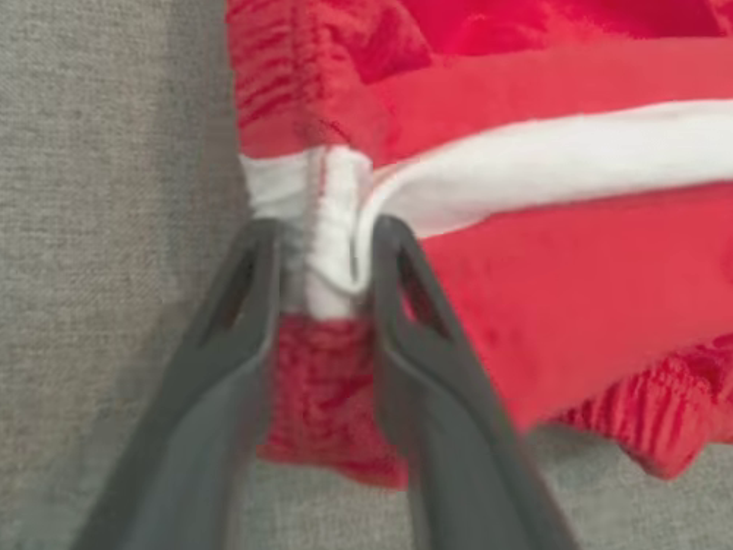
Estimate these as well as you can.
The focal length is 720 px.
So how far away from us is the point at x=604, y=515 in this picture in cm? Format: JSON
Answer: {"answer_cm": 16.5}
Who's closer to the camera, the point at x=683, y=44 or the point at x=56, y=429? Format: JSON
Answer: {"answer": "point at x=56, y=429"}
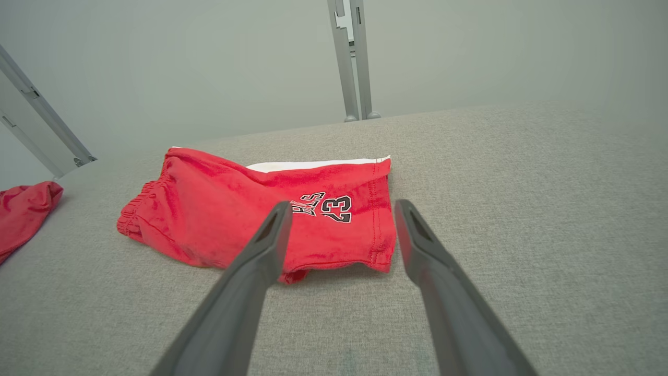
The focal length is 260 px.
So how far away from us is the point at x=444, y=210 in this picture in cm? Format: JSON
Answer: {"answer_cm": 25.1}
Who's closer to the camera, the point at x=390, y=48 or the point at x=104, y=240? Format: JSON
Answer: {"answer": "point at x=104, y=240"}
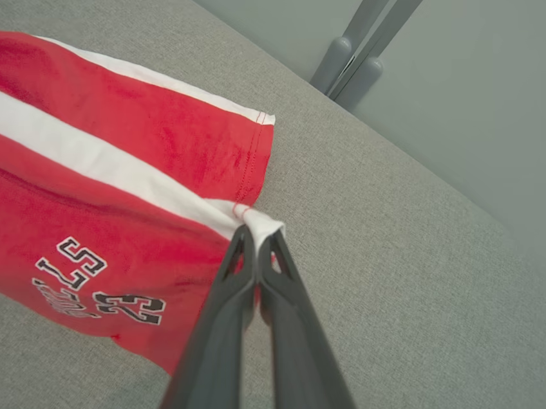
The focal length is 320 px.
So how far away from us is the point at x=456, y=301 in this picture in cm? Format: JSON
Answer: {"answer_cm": 32.0}
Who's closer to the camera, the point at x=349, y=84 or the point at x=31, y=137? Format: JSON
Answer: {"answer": "point at x=31, y=137"}
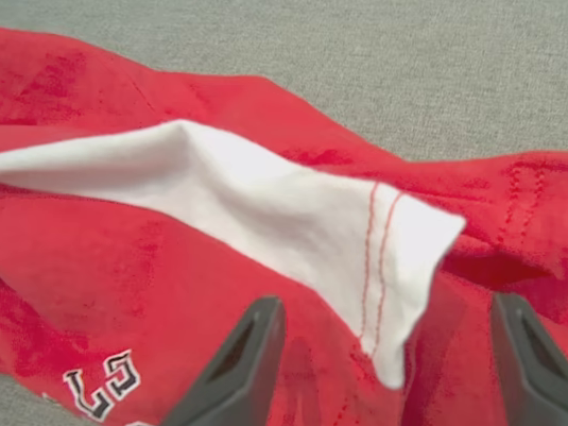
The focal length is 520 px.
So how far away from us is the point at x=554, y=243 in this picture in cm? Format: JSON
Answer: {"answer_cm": 10.8}
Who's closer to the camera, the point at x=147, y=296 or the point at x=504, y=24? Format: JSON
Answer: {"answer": "point at x=147, y=296"}
